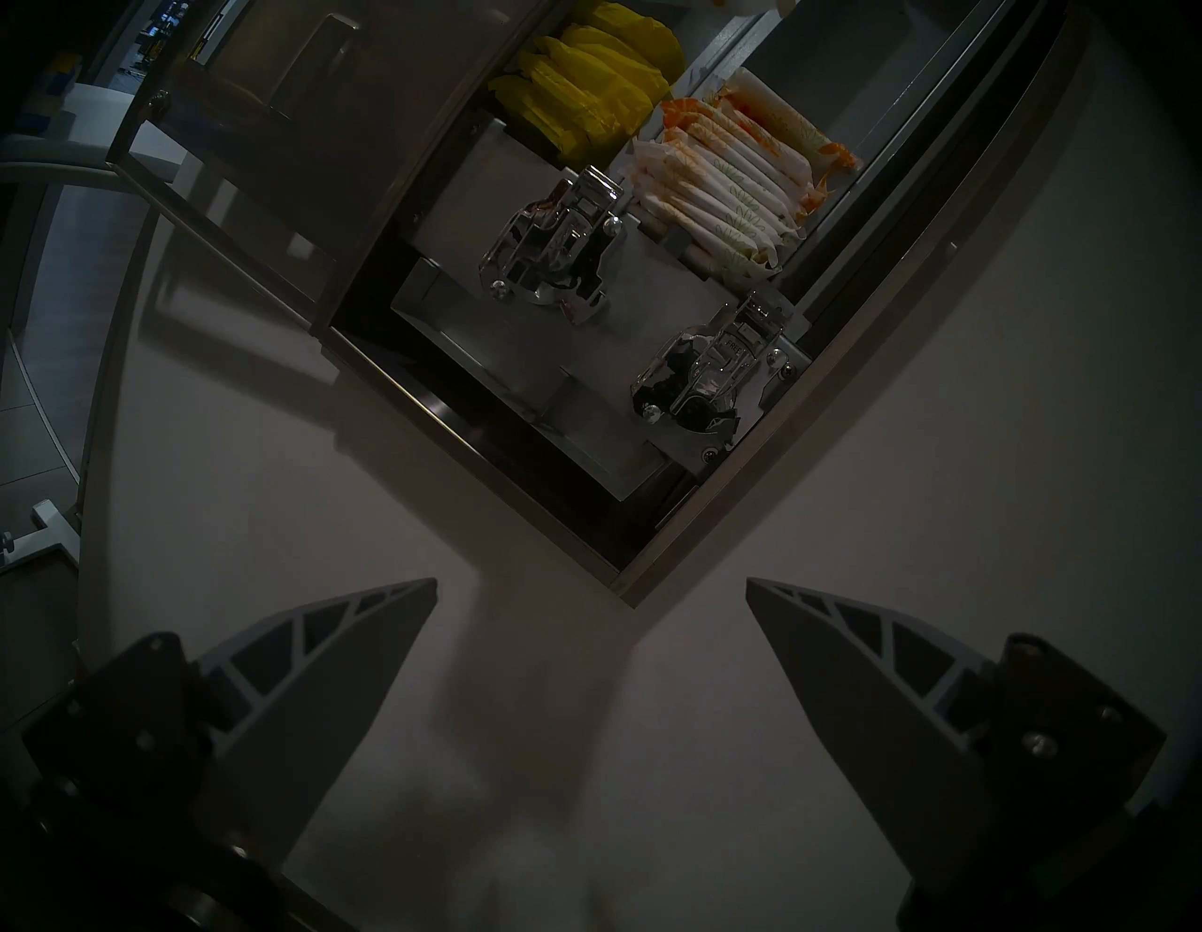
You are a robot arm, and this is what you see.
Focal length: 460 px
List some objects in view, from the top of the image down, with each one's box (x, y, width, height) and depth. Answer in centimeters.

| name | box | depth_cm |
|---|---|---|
| yellow wrapped packet | [573, 0, 113, 83] | 24.6 |
| yellow wrapped packet | [561, 23, 93, 44] | 25.7 |
| yellow wrapped packet | [535, 36, 117, 101] | 26.0 |
| yellow wrapped packet | [574, 44, 97, 61] | 25.5 |
| yellow wrapped packet | [518, 51, 102, 99] | 26.3 |
| white orange wrapped packet | [717, 67, 146, 110] | 23.4 |
| yellow wrapped packet | [487, 75, 102, 90] | 27.5 |
| silver metal latch mechanism | [479, 166, 152, 158] | 26.9 |
| silver metal latch mechanism | [631, 287, 163, 152] | 27.1 |

